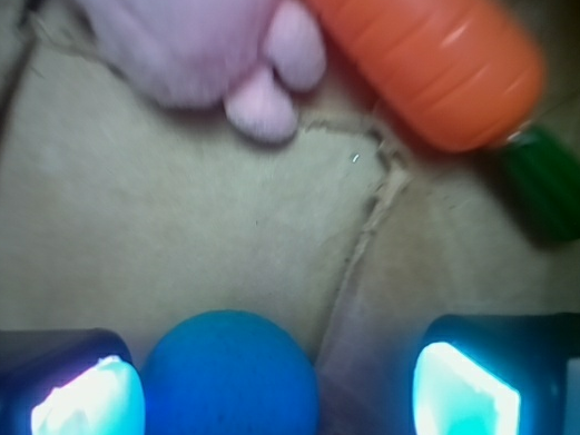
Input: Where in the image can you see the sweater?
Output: no sweater visible
Input: Where in the image do you see the orange toy carrot, and how far from the camera (in millimetres)?
Output: (x=420, y=40), 72 mm
Input: At which pixel can you see a pink plush toy, and how far away, in millimetres?
Output: (x=174, y=18), 69 mm
